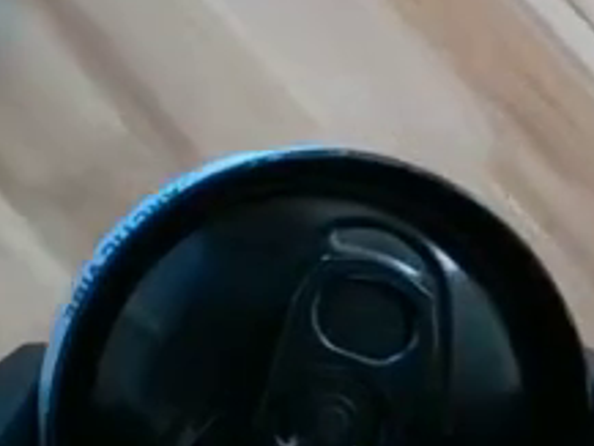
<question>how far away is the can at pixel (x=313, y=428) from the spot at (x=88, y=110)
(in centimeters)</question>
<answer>About 20.3 centimeters</answer>
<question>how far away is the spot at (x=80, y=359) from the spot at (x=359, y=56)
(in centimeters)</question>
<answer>About 21.3 centimeters</answer>
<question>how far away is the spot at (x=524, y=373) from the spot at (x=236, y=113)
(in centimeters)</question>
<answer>About 19.5 centimeters</answer>
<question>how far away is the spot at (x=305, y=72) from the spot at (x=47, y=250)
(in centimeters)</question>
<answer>About 9.7 centimeters</answer>
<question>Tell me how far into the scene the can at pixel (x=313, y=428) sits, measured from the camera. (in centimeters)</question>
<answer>About 8.7 centimeters</answer>
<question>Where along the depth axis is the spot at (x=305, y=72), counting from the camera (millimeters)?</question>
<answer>About 282 millimeters</answer>
